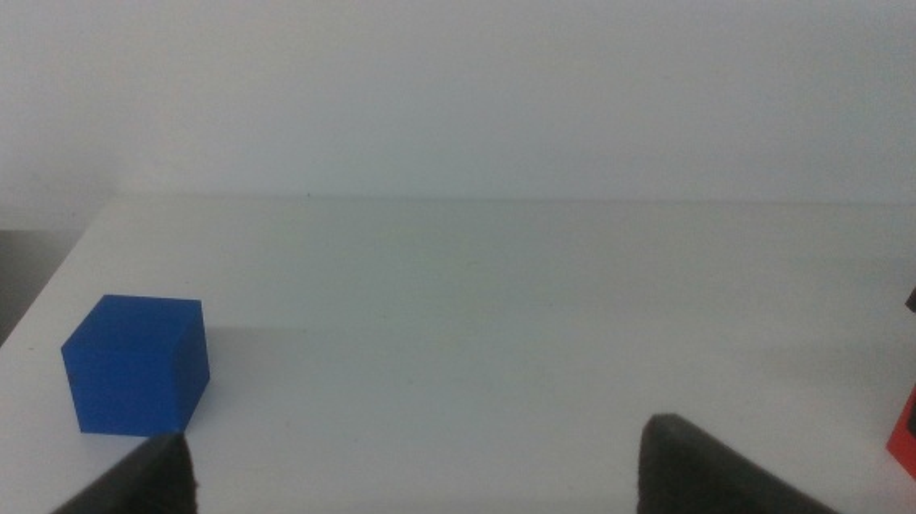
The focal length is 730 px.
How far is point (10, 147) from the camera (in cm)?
61.2
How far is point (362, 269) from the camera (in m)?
0.523
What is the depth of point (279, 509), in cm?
32.4
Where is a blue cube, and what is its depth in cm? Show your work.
Position in the image: (139, 366)
Endpoints: (65, 365), (208, 365)
Apparent size = 208 - 65 = 143 px
Physical size ~ 7.1 cm
Depth = focal length * physical size / apparent size = 730 * 7.1 / 143 = 36.2 cm
